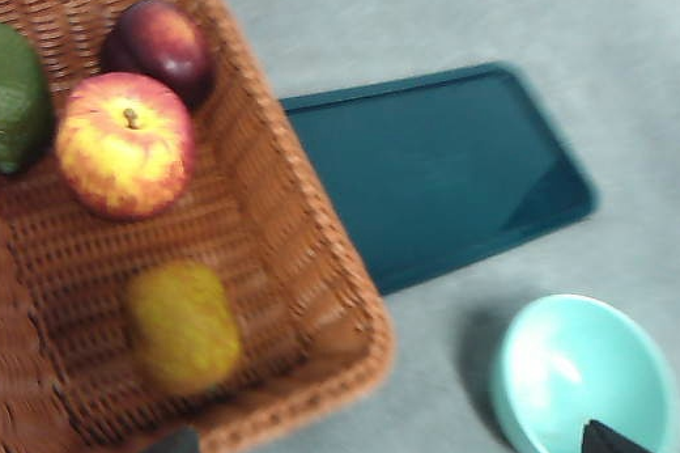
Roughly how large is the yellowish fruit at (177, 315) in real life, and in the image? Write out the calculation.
Actual size: about 6.6 cm
Edges: (160, 266), (205, 390)
Size in pixels = sqrt((205 - 160)^2 + (390 - 266)^2) = 132 px
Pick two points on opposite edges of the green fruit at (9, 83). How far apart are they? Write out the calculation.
Actual size: about 7.8 cm
Edges: (9, 26), (9, 174)
Size in pixels = 174 - 26 = 148 px
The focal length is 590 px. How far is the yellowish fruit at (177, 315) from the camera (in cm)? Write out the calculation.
Depth = focal length * actual size / size in pixels = 590 * 6.6 / 132 = 29.5 cm
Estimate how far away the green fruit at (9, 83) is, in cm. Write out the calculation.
Depth = focal length * actual size / size in pixels = 590 * 7.8 / 148 = 31.1 cm
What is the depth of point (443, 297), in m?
0.42
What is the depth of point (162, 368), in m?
0.29
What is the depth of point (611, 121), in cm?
56.1
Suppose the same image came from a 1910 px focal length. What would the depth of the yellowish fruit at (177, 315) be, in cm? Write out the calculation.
Depth = focal length * actual size / size in pixels = 1910 * 6.6 / 132 = 95.5 cm
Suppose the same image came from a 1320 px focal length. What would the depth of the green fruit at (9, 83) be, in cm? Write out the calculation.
Depth = focal length * actual size / size in pixels = 1320 * 7.8 / 148 = 69.6 cm
